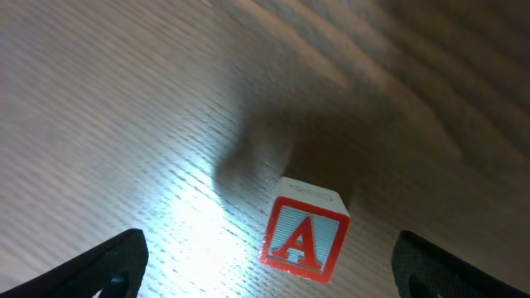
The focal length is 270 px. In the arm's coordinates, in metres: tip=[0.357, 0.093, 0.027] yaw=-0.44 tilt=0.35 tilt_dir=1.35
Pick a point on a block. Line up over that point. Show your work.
Block: pixel (308, 224)
Where the gripper would land: (265, 236)
Gap right in the picture: about 0.016 m
Gap up in the picture: about 0.005 m
Picture right, in the arm's axes = (cos(yaw), sin(yaw)) = (cos(-0.44), sin(-0.44)) = (0.905, -0.426)
Picture up, in the arm's axes = (-sin(yaw), cos(yaw)) = (0.426, 0.905)
Move = gap right * picture right + gap up * picture up = 0.016 * (0.905, -0.426) + 0.005 * (0.426, 0.905) = (0.017, -0.002) m
Target = tip + move = (0.357, 0.093) + (0.017, -0.002) = (0.374, 0.091) m
Length of the move = sqrt(0.017^2 + (-0.002)^2) = 0.017 m
Lined up to begin with (within 0.02 m)? 0.017 < 0.02, so yes
